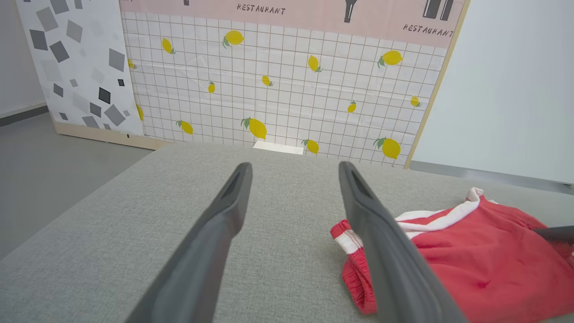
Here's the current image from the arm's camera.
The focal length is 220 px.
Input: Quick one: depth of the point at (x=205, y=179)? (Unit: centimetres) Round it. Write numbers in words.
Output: thirty-six centimetres
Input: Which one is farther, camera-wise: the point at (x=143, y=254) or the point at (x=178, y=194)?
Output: the point at (x=178, y=194)
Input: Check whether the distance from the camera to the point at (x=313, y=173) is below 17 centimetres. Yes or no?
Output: no
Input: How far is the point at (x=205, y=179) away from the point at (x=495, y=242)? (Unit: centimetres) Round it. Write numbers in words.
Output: thirty-nine centimetres
